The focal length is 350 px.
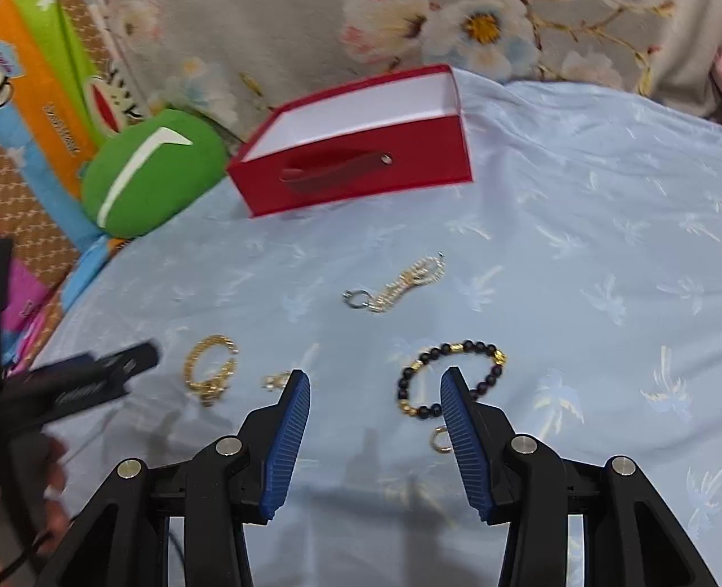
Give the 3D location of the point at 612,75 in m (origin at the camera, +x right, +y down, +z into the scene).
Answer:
(0.473, -0.418, 0.435)

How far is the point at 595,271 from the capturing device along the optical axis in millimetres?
241

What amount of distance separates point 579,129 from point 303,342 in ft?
1.573

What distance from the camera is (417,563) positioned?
0.139 metres

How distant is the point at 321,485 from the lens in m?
0.188

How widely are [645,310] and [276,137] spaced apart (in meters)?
0.602

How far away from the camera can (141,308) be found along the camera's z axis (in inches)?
16.33

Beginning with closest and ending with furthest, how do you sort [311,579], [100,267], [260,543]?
[311,579], [260,543], [100,267]

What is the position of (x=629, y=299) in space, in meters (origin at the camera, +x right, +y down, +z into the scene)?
(0.206, 0.005, 0.210)

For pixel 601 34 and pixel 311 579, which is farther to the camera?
pixel 601 34

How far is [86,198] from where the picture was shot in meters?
0.588

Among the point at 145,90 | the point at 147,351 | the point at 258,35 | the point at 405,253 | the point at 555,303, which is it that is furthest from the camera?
the point at 145,90

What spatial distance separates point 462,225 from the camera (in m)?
0.337

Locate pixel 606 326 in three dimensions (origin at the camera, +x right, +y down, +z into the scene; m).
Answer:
(0.174, 0.024, 0.203)

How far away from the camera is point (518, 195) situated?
0.345 meters

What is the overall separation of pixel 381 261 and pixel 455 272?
7.5cm

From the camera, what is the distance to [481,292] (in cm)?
26.5

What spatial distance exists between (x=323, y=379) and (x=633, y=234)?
1.021ft

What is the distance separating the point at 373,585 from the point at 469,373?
145 mm

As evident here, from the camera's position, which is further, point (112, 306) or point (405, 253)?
point (112, 306)

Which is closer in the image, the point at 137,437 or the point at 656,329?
the point at 656,329

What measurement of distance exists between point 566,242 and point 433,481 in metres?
0.235

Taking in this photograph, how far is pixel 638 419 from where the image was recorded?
150 millimetres
